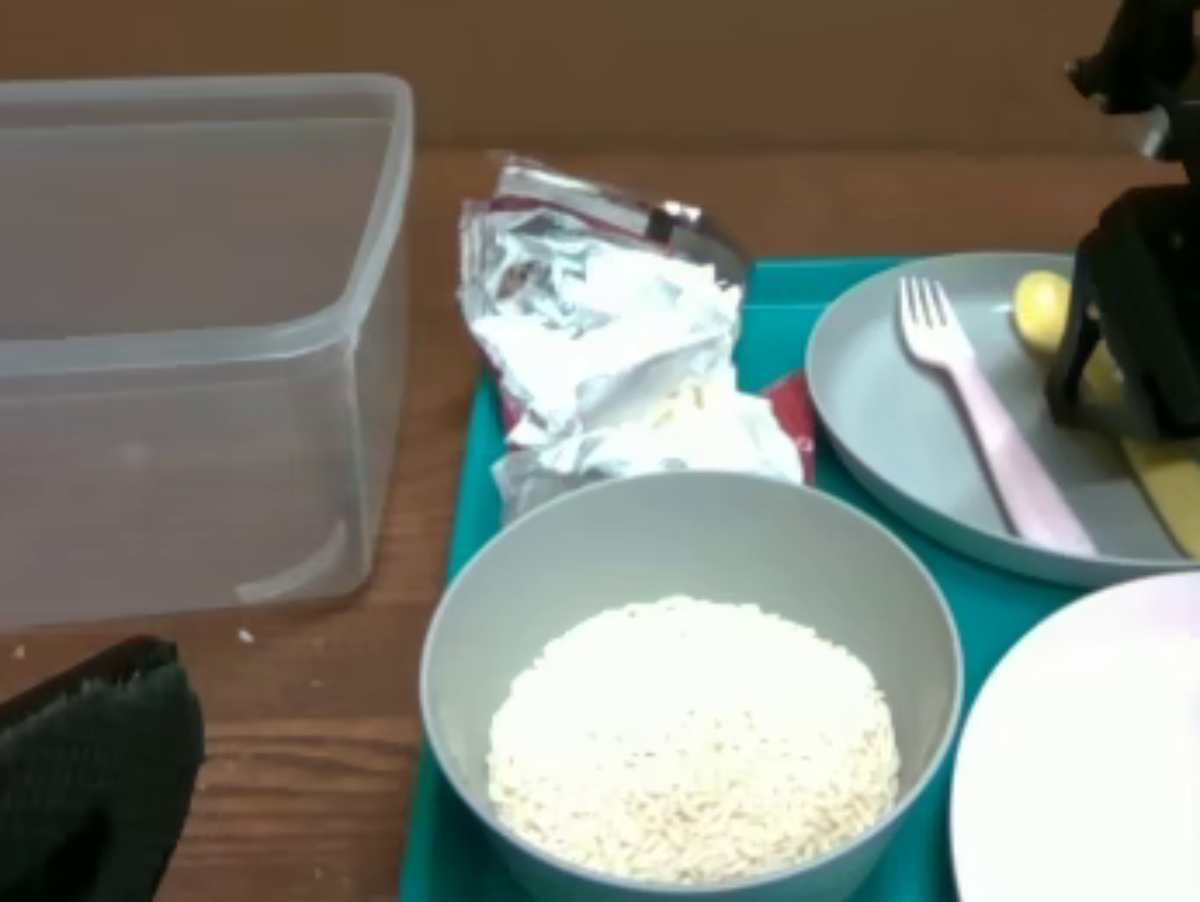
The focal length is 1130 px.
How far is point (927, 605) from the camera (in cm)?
26.6
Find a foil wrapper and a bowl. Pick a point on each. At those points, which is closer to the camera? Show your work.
Foil wrapper: pixel (605, 275), depth ≈ 38.8 cm
Bowl: pixel (705, 535), depth ≈ 30.3 cm
Compare the depths: 30.3 < 38.8
Answer: bowl
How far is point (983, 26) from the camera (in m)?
0.599
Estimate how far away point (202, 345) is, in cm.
26.4
